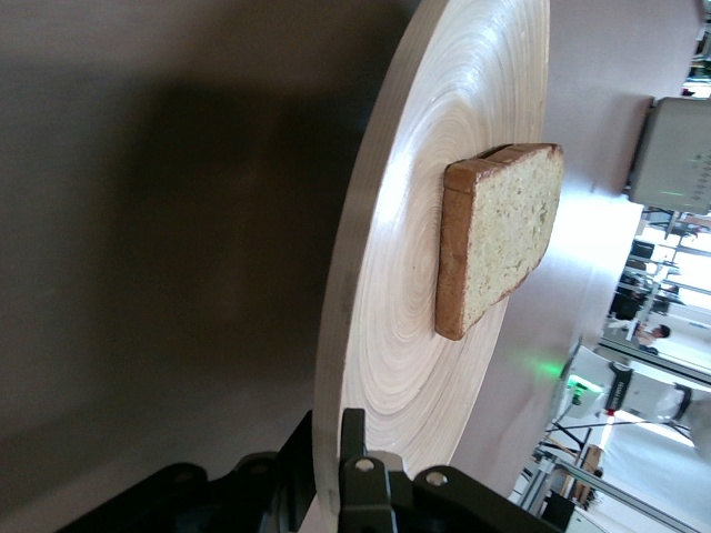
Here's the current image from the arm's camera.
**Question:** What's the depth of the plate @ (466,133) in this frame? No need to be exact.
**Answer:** About 19 cm

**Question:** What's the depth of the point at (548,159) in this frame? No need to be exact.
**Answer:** About 25 cm

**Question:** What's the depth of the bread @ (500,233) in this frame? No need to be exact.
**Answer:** About 22 cm

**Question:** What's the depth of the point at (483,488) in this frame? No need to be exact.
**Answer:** About 11 cm

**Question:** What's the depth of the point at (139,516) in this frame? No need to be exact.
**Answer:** About 10 cm

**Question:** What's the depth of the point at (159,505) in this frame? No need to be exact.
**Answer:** About 10 cm

